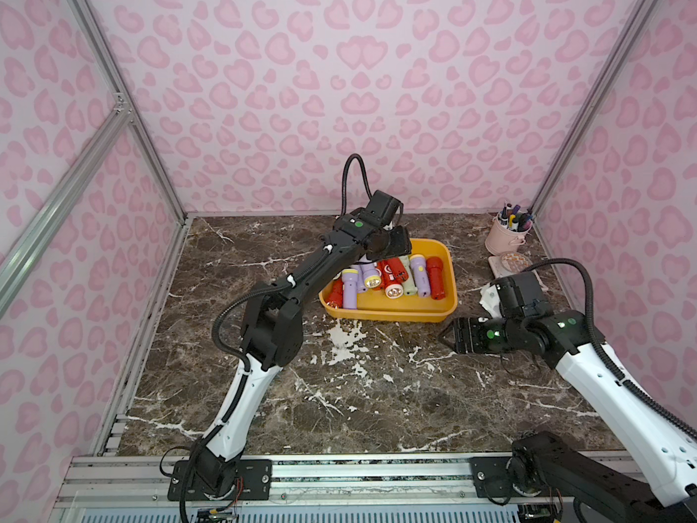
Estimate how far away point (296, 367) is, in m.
0.905
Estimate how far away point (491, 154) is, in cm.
110.4
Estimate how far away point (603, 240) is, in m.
0.961
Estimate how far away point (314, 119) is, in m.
1.017
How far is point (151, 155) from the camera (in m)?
1.057
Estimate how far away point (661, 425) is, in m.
0.432
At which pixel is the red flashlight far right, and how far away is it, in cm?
(435, 265), 104.7 cm
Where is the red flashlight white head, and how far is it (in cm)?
(394, 289), 100.4 cm
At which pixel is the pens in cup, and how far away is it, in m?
(512, 217), 1.023 m
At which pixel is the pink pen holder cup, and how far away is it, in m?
(501, 241), 1.054 m
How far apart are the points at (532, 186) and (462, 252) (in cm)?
33.2
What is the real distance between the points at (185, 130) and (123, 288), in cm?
45.9
